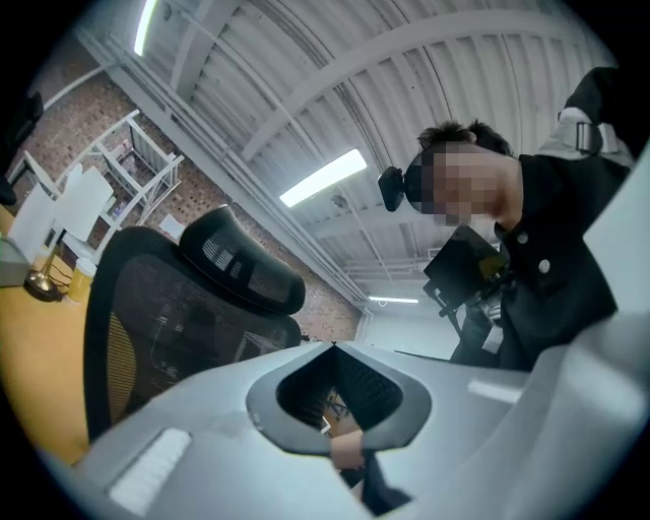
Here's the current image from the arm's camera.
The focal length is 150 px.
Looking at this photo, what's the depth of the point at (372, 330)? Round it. roughly 154 inches
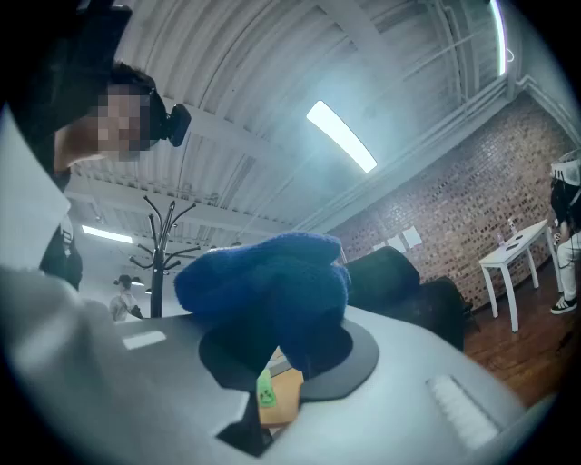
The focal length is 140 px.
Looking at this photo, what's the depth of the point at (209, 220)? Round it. roughly 91 inches
